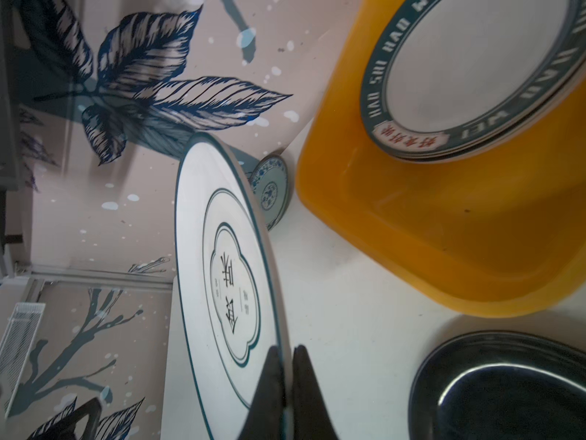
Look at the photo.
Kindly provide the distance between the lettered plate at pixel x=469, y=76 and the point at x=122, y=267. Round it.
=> 37 inches
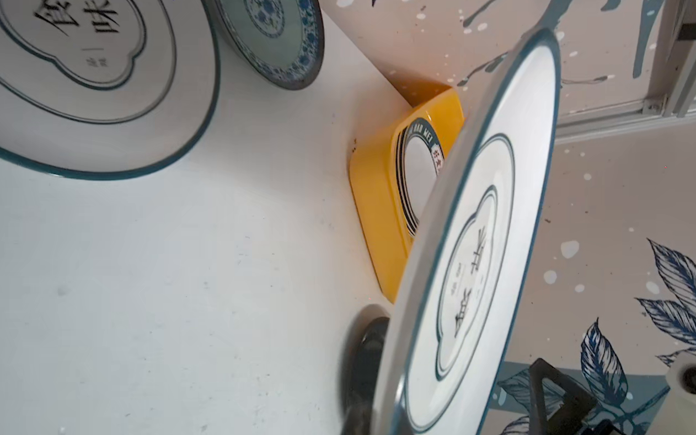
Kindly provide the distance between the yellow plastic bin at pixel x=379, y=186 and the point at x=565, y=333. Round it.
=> 19 inches
